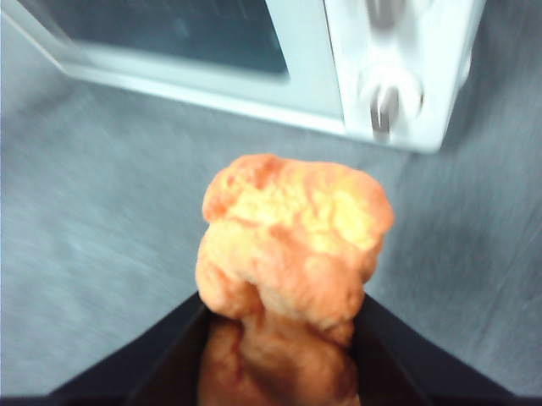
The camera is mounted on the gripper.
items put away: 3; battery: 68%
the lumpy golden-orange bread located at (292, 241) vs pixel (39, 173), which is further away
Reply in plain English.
As for the lumpy golden-orange bread located at (292, 241) and pixel (39, 173), the farther away is pixel (39, 173).
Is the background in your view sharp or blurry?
The background is blurry and out of focus.
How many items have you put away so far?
I have put away 3 items.
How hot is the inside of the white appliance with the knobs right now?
I can't tell its temperature from a photo.
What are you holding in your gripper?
A lumpy orange object
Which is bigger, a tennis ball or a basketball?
A basketball
